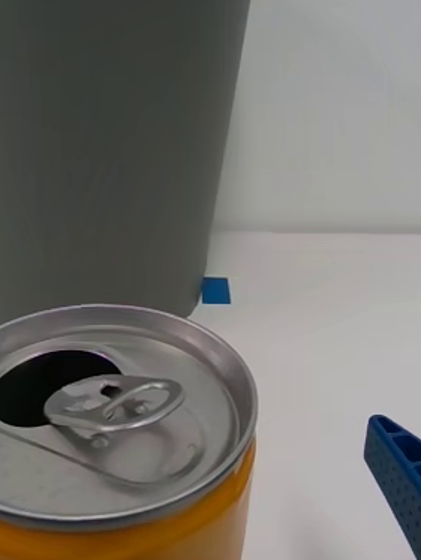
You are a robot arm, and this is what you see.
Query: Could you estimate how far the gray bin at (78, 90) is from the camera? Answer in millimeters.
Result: 258 mm
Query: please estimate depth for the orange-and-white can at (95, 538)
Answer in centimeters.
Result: 7.2 cm
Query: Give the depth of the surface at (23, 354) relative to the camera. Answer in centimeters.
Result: 10.1 cm
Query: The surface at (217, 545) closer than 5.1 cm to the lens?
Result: Nope
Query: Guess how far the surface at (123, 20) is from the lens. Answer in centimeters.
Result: 24.7 cm
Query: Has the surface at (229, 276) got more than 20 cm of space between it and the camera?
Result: Yep
